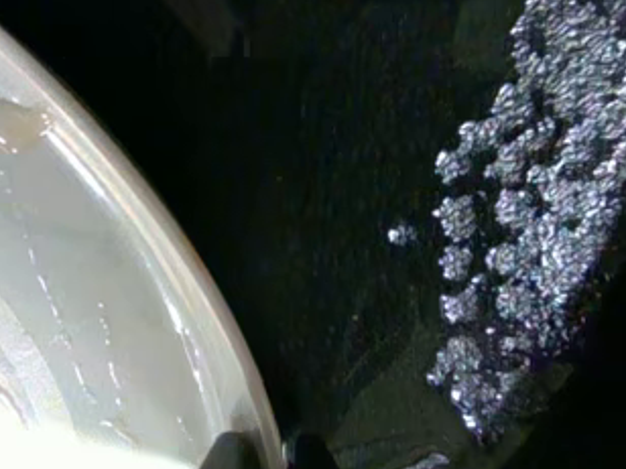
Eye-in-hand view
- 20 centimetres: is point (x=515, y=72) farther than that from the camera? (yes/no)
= No.
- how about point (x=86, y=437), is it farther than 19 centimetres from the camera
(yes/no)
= No.
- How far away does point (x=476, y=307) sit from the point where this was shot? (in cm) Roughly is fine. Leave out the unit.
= 9
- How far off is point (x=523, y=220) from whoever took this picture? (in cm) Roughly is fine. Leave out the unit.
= 8
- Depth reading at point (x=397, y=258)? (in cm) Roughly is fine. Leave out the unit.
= 9
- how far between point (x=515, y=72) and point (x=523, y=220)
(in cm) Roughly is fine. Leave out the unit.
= 2
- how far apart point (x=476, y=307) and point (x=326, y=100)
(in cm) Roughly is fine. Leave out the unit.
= 3
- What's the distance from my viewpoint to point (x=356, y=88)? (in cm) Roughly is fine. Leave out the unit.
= 8
